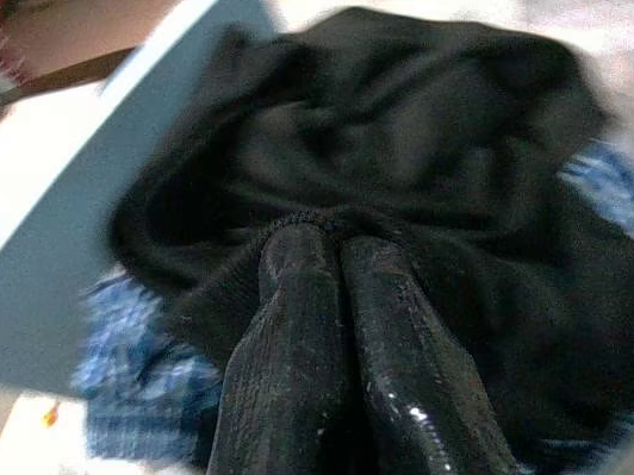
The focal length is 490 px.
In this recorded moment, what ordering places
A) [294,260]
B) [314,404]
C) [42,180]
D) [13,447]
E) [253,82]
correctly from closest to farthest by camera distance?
[314,404], [294,260], [253,82], [42,180], [13,447]

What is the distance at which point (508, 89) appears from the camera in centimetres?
24.1

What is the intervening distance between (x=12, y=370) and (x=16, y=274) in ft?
0.23

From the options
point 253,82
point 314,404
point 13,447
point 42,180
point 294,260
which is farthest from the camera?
point 13,447

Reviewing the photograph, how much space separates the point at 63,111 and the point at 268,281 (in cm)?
89.8

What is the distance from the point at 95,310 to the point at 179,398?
0.08 meters

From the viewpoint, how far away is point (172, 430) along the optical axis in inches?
10.00

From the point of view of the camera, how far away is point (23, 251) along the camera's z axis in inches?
12.83

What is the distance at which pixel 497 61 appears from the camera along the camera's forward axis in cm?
24.1

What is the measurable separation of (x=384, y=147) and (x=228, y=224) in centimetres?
8.1

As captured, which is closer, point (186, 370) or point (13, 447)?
point (186, 370)

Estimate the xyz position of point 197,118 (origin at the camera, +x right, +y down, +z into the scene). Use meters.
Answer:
(-0.059, -0.058, 0.232)

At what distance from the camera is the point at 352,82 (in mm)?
244

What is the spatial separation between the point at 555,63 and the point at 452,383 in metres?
0.25

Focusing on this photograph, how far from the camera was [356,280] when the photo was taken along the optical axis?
73 mm

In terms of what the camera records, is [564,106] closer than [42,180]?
Yes

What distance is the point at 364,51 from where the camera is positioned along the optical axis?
256mm

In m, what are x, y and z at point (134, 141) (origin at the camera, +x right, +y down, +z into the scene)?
(-0.140, -0.073, 0.361)

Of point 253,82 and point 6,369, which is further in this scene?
point 6,369

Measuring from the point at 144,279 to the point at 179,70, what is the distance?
0.780ft

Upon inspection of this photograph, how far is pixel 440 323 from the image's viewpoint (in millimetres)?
67

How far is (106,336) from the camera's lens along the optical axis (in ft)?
0.87

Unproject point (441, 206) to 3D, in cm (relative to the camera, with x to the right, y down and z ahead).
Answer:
(5.1, -1.3, 20.2)
